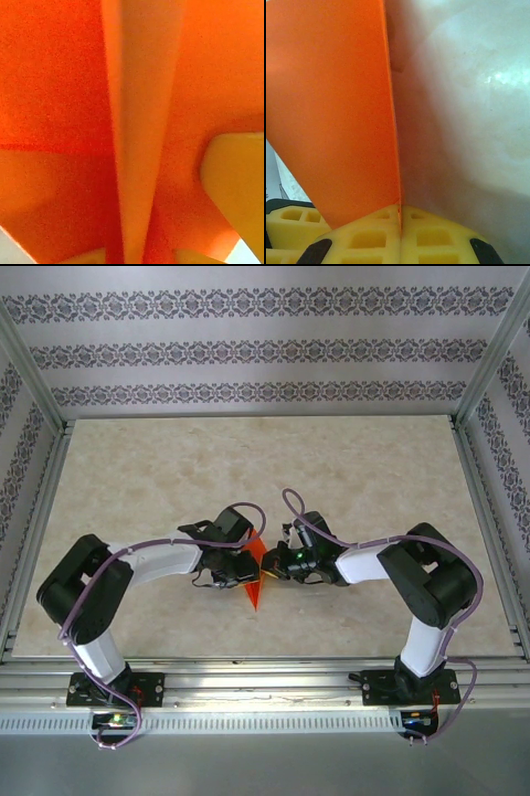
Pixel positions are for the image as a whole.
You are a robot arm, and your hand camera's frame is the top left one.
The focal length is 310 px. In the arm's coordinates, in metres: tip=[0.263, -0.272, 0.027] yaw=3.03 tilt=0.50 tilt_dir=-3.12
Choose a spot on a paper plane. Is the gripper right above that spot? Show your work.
Paper plane: at (14, 62)
Going straight down, the gripper lands at: (144, 263)
Offset right in the image ~ -0.027 m
Offset up in the image ~ 0.059 m
Image right, in the arm's axes = (cos(yaw), sin(yaw)) = (cos(3.03), sin(3.03)) = (-0.994, 0.111)
Image up, in the arm's axes = (-sin(yaw), cos(yaw)) = (-0.111, -0.994)
Move = offset right * image right + offset up * image up = -0.027 * (-0.994, 0.111) + 0.059 * (-0.111, -0.994) = (0.020, -0.062) m
New position = tip + move = (0.263, -0.272) + (0.020, -0.062) = (0.283, -0.334) m
Distance to move = sqrt(0.020**2 + (-0.062)**2) = 0.065 m
Lined up (within 0.02 m)? 0.065 >= 0.02, so no
